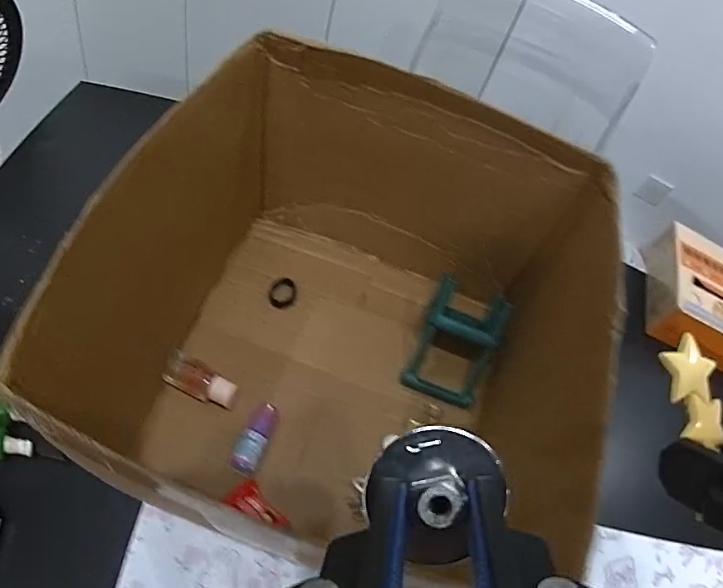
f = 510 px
[request] How far away does the round black-and-chrome knob at (434, 507) sit from the point where this was shot? Round it.
[reply] 0.11 m
[request] Straight-line distance, the open cardboard box at (160, 178) to pixel (346, 555)? Round it.
[reply] 0.27 m
[request] How far does the open cardboard box at (160, 178) lie from the point of view of this shot? Round it.
[reply] 0.30 m
